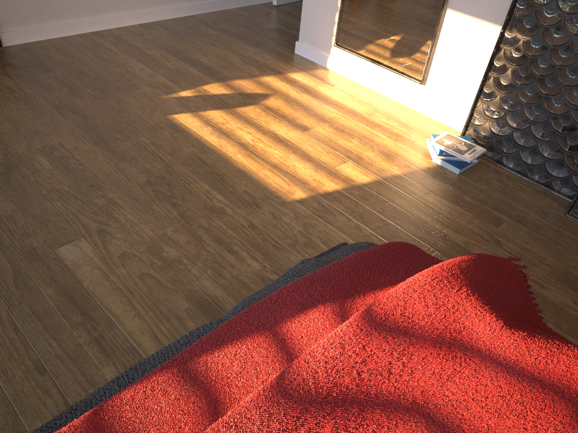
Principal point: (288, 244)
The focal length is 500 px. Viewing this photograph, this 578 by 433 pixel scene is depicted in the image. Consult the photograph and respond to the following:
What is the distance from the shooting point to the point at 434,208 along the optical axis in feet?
7.19

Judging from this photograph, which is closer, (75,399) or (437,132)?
(75,399)

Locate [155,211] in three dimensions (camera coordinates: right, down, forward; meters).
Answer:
(-0.53, -0.13, 1.99)

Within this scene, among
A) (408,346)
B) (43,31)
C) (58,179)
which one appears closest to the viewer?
(408,346)

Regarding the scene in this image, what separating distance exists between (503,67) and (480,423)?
2069 millimetres

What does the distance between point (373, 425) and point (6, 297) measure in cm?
134

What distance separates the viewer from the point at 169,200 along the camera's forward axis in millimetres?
2055

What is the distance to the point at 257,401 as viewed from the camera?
26.9 inches

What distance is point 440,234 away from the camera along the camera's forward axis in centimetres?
206

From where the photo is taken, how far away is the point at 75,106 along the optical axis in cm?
258

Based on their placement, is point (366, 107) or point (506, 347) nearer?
point (506, 347)

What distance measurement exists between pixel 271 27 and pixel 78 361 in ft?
10.2

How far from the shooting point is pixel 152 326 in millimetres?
1564

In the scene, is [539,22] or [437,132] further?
[437,132]

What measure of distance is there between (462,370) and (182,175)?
1.65 metres

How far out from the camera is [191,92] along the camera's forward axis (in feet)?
9.30

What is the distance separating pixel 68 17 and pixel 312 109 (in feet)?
5.85

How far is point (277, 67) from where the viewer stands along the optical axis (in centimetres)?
323

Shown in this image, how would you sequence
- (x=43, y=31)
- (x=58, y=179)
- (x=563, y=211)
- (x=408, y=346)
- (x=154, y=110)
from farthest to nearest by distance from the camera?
(x=43, y=31) > (x=154, y=110) > (x=563, y=211) > (x=58, y=179) > (x=408, y=346)

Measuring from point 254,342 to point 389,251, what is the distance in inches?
18.2

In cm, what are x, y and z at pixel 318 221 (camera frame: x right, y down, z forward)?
(12, -9, 205)

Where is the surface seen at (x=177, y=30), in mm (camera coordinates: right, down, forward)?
(-795, -1523, 3567)

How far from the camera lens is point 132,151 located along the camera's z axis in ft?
7.59
